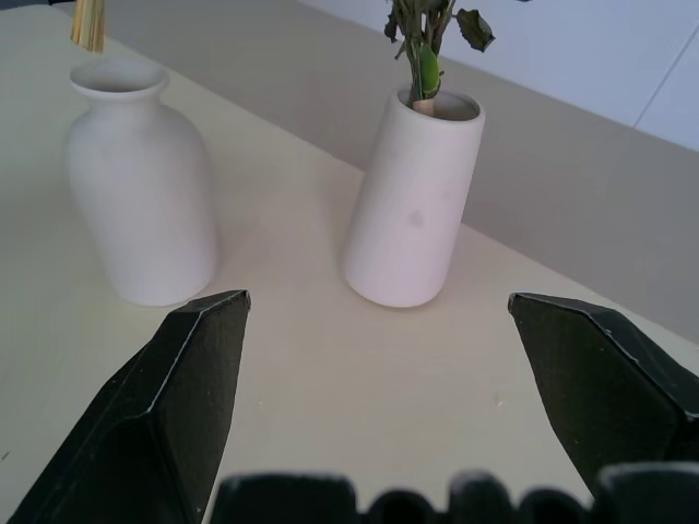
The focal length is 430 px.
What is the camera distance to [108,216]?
243 millimetres

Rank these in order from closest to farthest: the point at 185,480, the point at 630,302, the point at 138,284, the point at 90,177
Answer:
the point at 185,480 → the point at 90,177 → the point at 138,284 → the point at 630,302

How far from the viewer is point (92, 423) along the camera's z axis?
0.06 metres

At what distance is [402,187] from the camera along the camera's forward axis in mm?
256

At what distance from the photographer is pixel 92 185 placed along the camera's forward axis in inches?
9.03

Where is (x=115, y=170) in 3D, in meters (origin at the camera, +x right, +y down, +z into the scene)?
(-0.120, -0.047, 0.224)

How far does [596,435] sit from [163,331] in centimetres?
7.4

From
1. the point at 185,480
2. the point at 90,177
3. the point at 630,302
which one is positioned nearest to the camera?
the point at 185,480

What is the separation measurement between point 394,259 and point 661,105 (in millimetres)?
549

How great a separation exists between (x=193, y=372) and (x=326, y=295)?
254 mm

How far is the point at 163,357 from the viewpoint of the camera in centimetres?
6.5

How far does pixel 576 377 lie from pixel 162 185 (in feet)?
0.72

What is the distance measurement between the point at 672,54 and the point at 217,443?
28.40 inches

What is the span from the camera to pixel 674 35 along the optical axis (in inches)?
21.56

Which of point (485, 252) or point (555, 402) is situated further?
point (485, 252)

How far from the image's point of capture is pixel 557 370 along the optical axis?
83mm

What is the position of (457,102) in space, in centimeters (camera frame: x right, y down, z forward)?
(6.8, -9.6, 26.2)

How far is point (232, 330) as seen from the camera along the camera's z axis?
9.0 centimetres

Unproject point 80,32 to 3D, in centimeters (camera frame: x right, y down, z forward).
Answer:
(-12.0, -10.3, 19.3)

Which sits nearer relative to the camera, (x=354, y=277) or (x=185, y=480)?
(x=185, y=480)

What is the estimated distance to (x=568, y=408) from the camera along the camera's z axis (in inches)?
3.13

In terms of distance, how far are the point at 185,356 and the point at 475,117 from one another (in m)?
0.23
